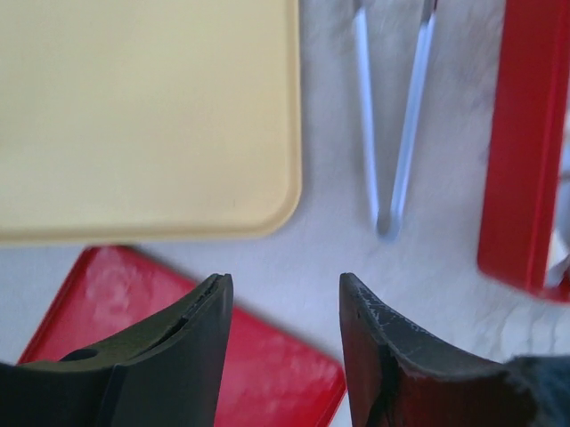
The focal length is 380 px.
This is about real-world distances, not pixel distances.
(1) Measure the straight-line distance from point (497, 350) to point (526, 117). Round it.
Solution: 17 cm
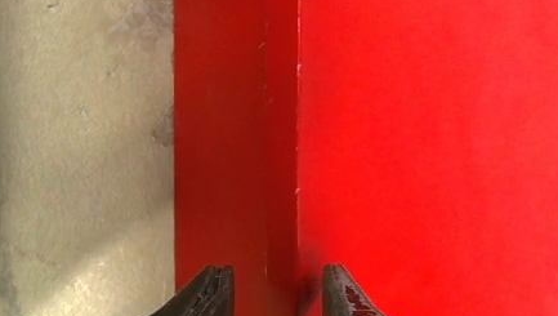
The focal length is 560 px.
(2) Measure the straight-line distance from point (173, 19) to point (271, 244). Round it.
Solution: 9 cm
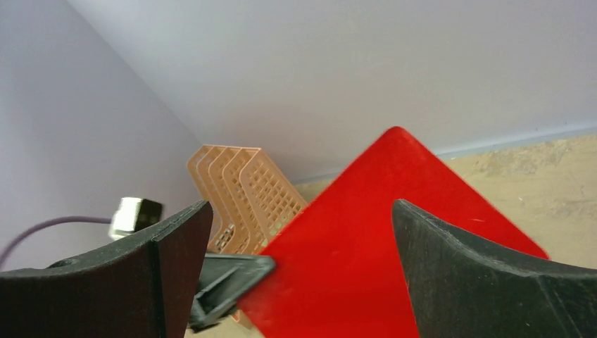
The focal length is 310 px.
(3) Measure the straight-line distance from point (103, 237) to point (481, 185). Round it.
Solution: 91 cm
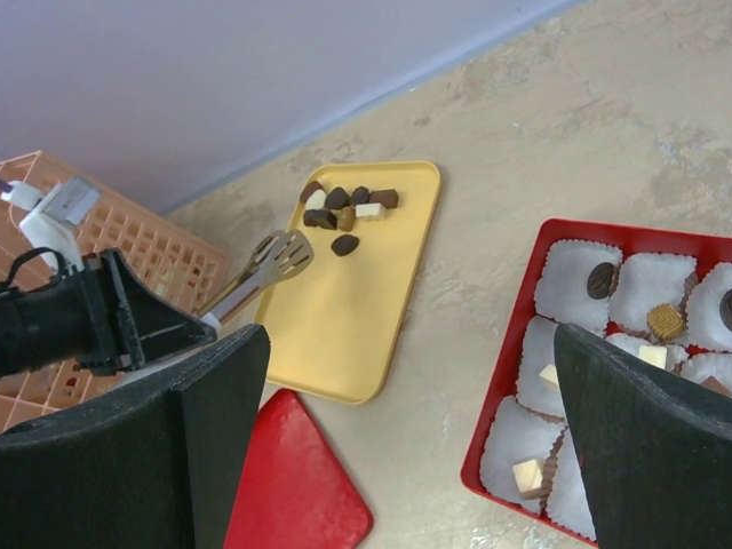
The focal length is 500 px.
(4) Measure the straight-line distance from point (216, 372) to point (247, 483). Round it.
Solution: 53 cm
